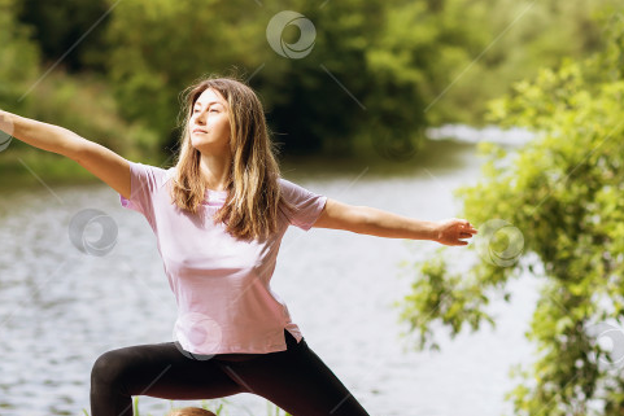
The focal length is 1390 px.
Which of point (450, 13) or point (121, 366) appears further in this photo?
point (450, 13)

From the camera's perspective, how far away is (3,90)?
128 feet

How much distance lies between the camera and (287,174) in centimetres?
3708

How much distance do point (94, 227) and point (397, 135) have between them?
3630cm

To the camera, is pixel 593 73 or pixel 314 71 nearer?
pixel 593 73

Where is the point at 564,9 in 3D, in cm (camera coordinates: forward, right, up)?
(6561, 1178, 924)

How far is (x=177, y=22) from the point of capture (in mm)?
47667

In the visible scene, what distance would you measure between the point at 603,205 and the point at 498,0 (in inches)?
2586

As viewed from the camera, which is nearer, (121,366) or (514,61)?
(121,366)

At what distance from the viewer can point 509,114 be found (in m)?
10.5

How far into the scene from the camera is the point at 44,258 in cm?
2161

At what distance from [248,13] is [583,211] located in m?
41.0

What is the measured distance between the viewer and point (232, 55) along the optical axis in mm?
48123

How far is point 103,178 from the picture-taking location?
4.40 meters

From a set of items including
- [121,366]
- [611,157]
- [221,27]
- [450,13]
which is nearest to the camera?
[121,366]

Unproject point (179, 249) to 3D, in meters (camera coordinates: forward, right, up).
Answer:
(4.32, -0.41, -0.13)

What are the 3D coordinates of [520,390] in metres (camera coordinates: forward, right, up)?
(10.06, 1.51, -1.32)

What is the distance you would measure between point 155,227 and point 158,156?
1528 inches

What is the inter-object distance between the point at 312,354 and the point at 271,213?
1.56 ft

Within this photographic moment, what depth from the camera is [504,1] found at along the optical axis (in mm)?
72740

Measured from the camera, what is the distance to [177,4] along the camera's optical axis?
47.4 m

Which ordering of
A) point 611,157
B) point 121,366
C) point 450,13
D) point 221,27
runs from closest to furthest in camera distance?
point 121,366
point 611,157
point 221,27
point 450,13

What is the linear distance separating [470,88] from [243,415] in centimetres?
6109
